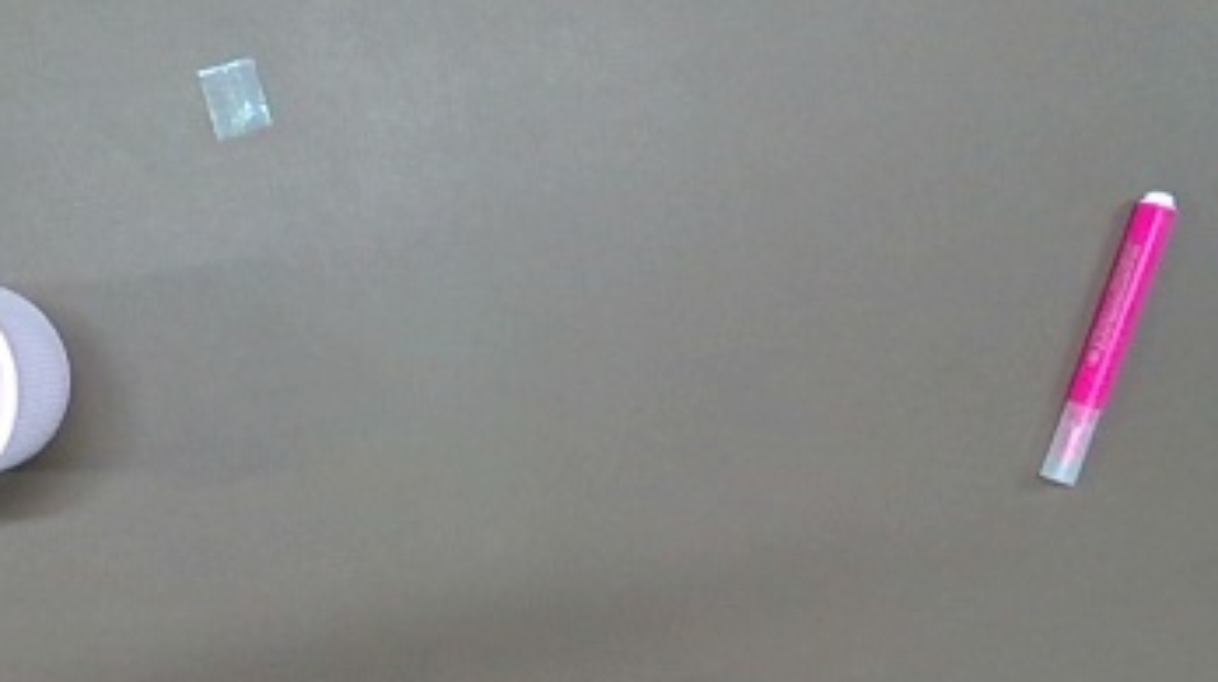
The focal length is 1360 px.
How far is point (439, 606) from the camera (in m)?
0.594
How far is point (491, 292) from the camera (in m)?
0.579
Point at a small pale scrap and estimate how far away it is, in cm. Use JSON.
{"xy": [239, 110], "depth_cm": 56.5}
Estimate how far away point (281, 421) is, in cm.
58.1
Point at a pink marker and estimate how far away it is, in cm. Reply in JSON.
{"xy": [1142, 250], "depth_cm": 58.4}
